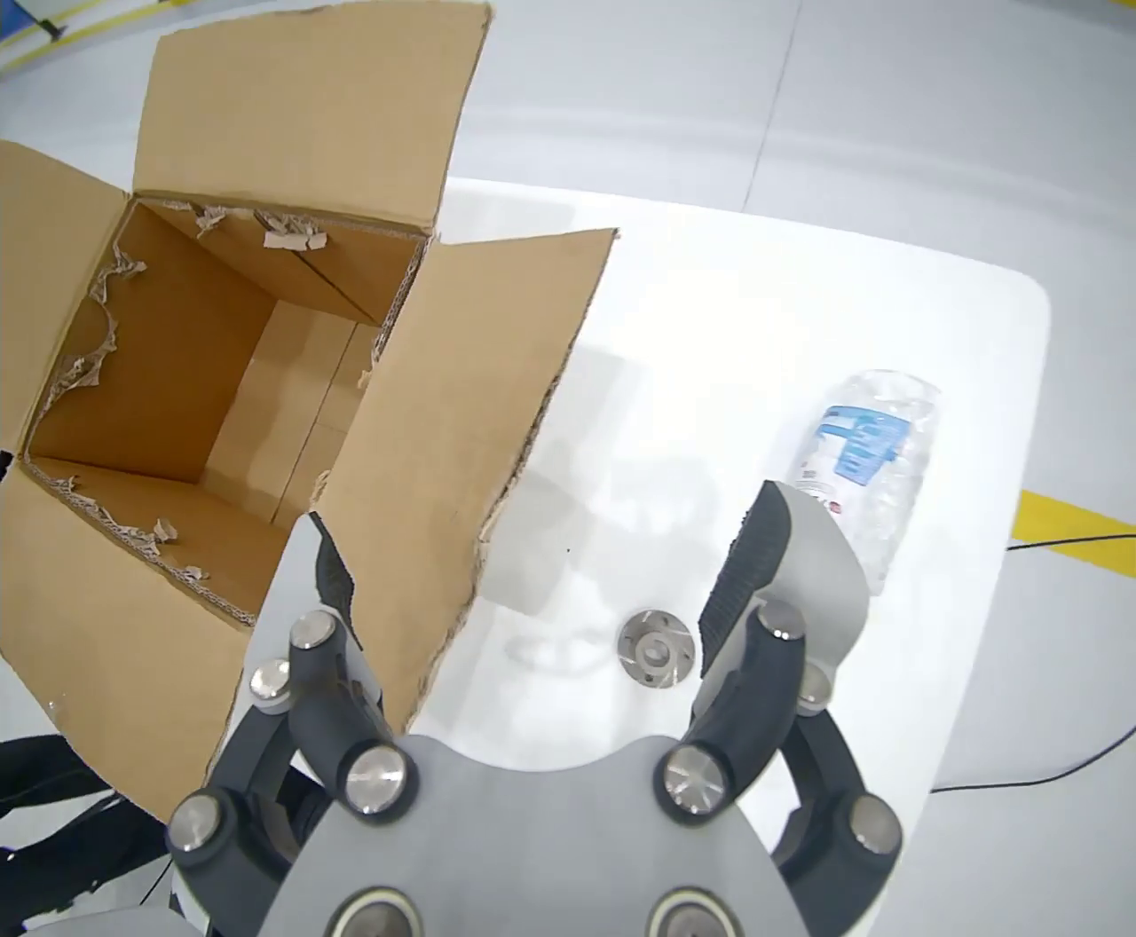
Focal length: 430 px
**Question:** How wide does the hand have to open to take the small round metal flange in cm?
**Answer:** ~5.5 centimeters.

